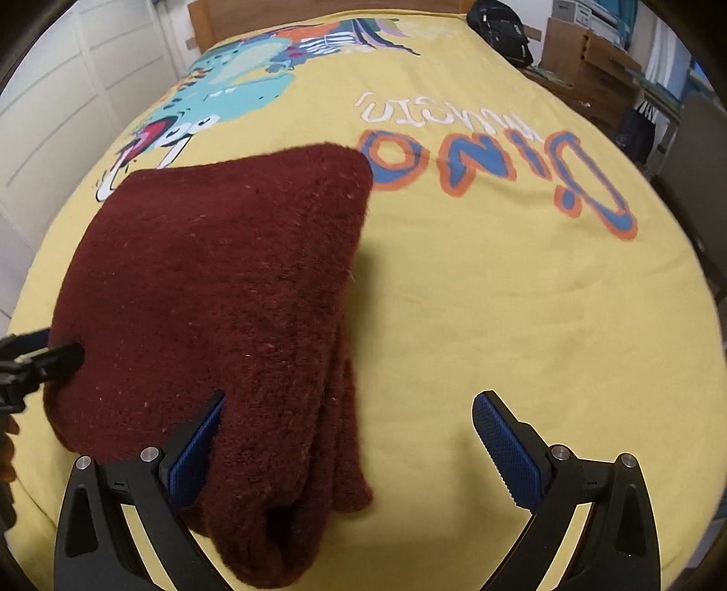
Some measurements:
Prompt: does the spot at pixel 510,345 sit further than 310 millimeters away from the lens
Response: No

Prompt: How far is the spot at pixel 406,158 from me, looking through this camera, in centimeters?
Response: 24.3 centimeters

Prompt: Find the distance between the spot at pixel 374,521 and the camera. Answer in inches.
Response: 4.7 inches

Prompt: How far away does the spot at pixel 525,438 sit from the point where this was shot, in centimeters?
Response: 7.1 centimeters

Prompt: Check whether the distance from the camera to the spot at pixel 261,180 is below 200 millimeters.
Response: Yes

